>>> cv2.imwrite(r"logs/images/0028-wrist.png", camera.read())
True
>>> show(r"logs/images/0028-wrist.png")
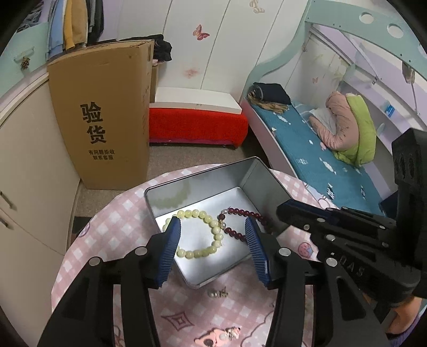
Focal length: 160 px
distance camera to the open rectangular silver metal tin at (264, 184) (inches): 8
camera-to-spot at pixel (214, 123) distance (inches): 46
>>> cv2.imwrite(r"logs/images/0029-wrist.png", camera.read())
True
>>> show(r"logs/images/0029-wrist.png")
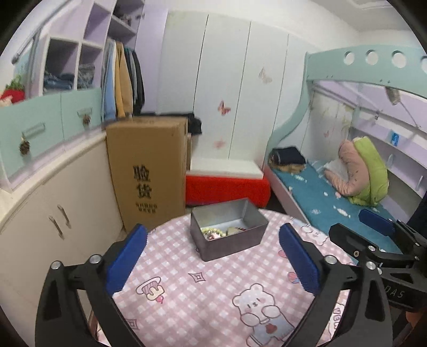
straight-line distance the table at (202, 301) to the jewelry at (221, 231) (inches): 7
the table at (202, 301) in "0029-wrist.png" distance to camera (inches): 9
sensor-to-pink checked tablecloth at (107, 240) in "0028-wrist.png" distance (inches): 6
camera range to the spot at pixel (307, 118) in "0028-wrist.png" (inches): 53
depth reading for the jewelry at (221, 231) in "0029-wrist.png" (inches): 15
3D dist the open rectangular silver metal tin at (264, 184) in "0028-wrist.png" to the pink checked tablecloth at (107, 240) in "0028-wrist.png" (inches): 8
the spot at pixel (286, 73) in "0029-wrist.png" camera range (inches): 50
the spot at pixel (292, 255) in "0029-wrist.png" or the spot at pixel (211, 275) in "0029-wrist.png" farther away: spot at pixel (211, 275) in "0029-wrist.png"
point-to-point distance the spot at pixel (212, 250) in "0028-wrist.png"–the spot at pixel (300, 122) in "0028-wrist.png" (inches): 57
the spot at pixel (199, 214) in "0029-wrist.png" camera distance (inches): 14
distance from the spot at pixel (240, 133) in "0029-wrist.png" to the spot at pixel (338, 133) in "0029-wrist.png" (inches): 51
